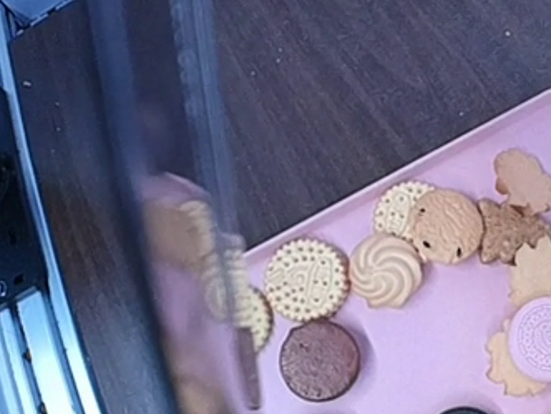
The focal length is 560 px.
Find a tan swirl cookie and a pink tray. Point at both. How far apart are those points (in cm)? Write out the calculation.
Tan swirl cookie: pixel (382, 268), depth ~ 29.8 cm
Pink tray: pixel (424, 349), depth ~ 29.6 cm
Difference in the image plane ~ 5.1 cm
Depth difference = 29.8 - 29.6 = 0.2 cm
Total distance = sqrt(difference in the image plane**2 + depth difference**2) = sqrt(5.1**2 + 0.2**2) = 5.1 cm
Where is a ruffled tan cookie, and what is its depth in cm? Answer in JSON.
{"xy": [523, 180], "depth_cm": 29.0}
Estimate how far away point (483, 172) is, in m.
0.31
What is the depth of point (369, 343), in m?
0.31
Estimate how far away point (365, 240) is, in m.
0.31
